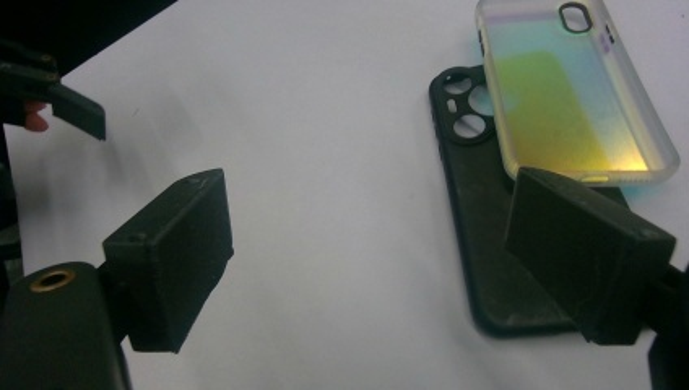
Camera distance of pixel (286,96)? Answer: Roughly 28.1 centimetres from the viewpoint.
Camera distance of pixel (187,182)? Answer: Roughly 8.8 centimetres from the viewpoint.
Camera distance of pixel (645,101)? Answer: Roughly 19.2 centimetres from the viewpoint.
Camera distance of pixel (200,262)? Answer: Roughly 8.0 centimetres from the viewpoint.
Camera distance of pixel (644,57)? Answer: Roughly 20.8 centimetres from the viewpoint.
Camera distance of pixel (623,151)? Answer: Roughly 17.7 centimetres from the viewpoint.
